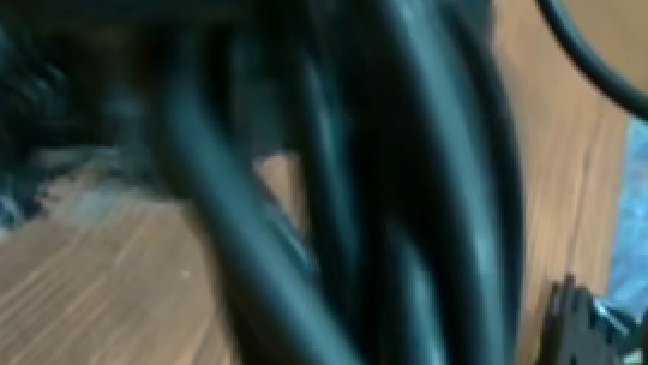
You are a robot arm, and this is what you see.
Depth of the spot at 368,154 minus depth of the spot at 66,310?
-27.8 cm.
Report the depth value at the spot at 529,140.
69.5 cm.
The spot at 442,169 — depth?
7.4 cm.
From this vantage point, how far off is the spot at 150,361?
36.5 cm.
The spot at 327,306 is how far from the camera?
7.3 cm.
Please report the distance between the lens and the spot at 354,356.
7.0 cm.
